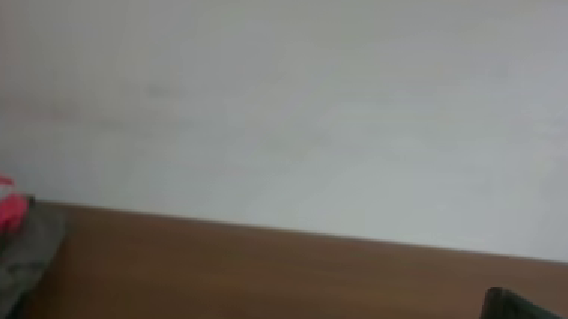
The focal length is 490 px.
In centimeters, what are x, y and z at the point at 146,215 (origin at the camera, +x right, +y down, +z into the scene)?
(-18.3, 7.4, 63.7)

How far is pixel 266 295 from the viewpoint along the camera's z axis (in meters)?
0.529

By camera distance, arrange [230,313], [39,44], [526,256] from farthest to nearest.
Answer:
1. [526,256]
2. [39,44]
3. [230,313]

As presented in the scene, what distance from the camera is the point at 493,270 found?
69.1 cm

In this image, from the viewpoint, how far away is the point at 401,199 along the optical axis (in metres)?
0.683

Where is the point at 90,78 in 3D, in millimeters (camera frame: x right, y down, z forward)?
(-234, -97, 570)

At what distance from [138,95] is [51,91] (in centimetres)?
10.5

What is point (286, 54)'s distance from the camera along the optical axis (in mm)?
591

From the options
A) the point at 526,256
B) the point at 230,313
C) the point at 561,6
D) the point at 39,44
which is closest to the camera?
the point at 230,313

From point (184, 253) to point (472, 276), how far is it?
1.234ft

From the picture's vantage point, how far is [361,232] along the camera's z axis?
0.694m

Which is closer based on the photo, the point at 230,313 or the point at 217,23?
the point at 230,313

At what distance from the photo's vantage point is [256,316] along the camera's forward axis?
0.493m

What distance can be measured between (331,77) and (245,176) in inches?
6.64

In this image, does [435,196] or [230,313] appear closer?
[230,313]

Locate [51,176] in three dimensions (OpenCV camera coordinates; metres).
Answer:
(-0.300, 0.022, 0.608)

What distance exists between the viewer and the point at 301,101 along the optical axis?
61.4 cm

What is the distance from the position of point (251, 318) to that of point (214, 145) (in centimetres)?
22.7

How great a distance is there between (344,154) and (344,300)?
189 millimetres

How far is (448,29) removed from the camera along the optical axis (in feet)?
1.984

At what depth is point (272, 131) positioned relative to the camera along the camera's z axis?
62.4cm

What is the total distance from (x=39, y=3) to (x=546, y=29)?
60.9cm

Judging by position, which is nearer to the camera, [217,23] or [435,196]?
[217,23]
